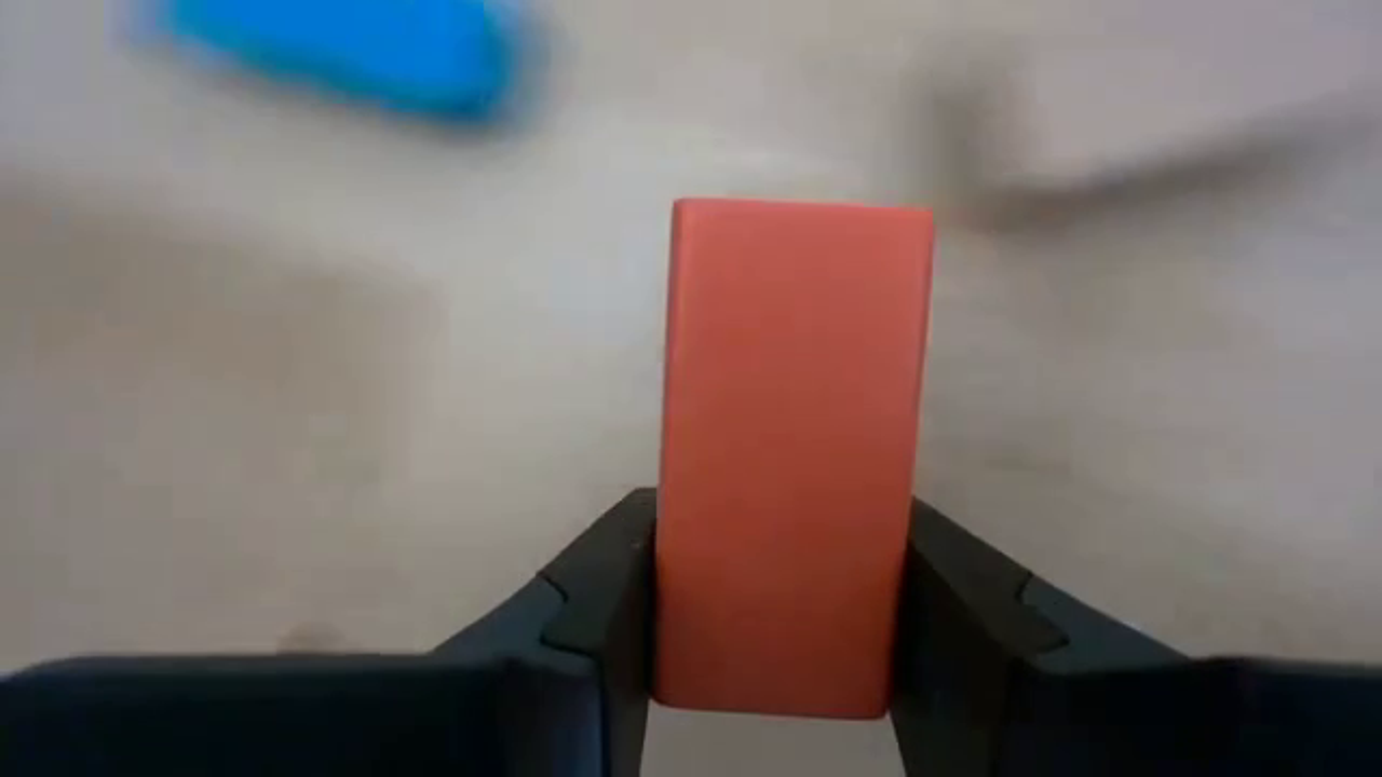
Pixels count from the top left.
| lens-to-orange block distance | 78mm |
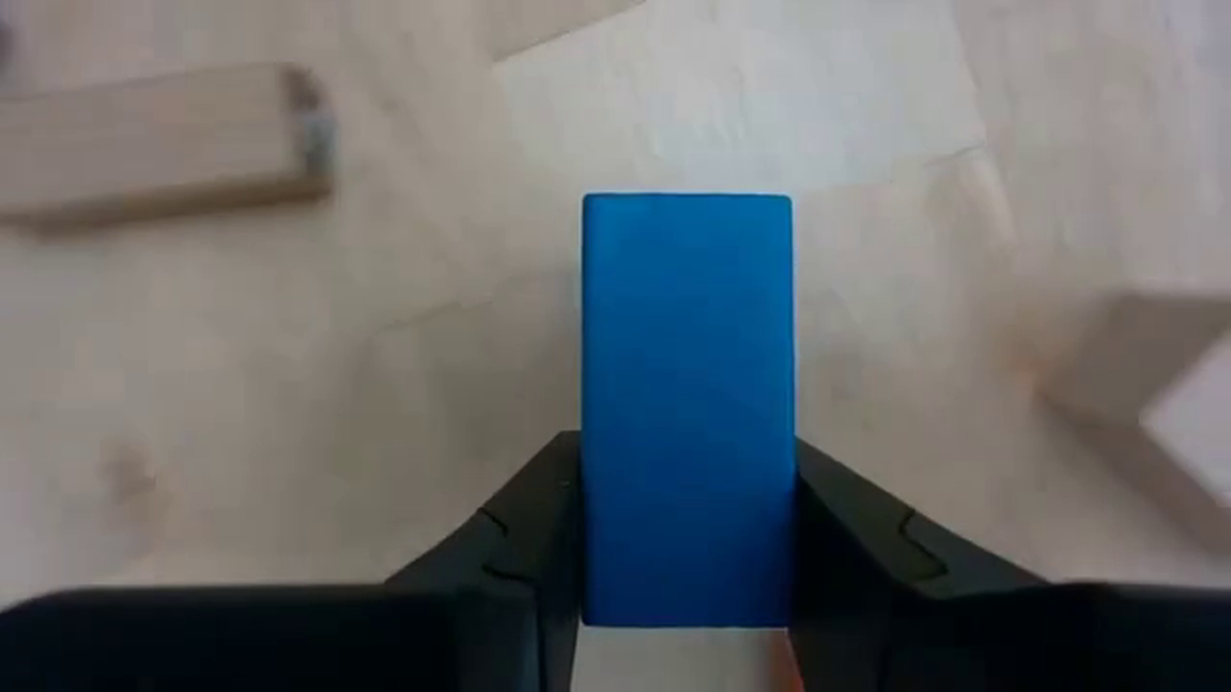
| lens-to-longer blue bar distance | 86mm |
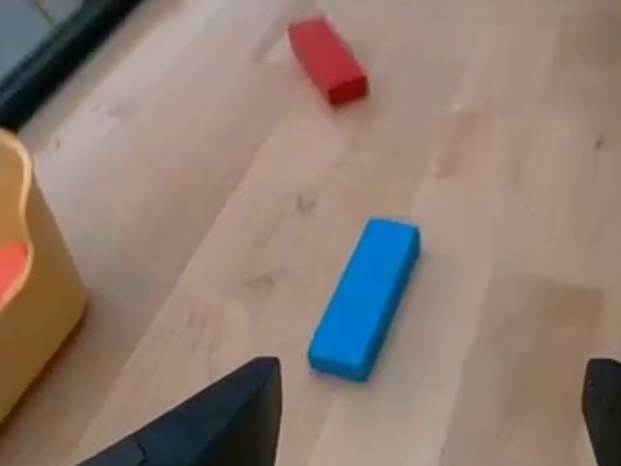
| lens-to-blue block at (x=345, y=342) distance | 248mm |
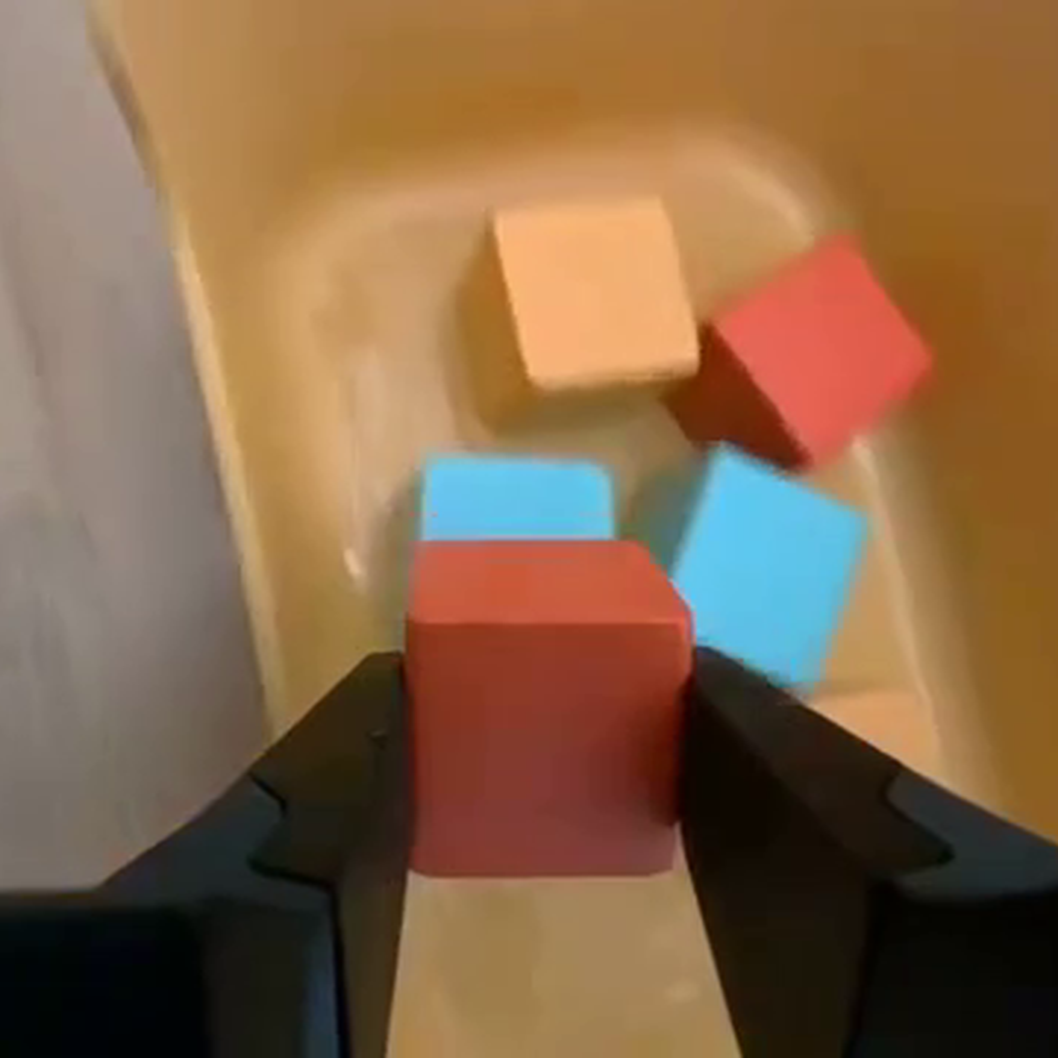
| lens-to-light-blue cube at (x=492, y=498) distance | 141mm |
